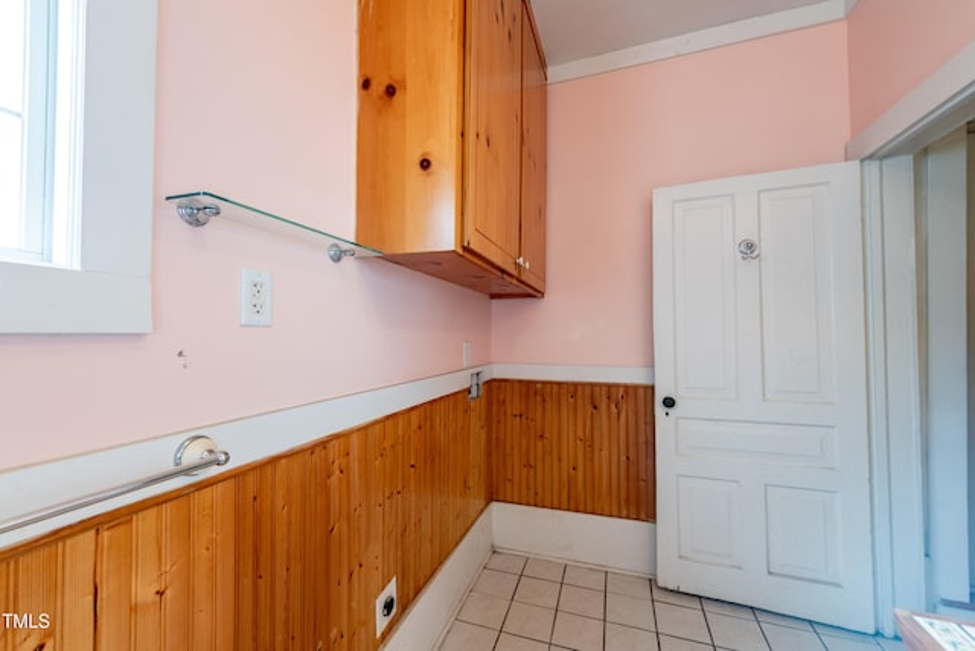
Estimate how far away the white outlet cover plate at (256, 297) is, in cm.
83.5
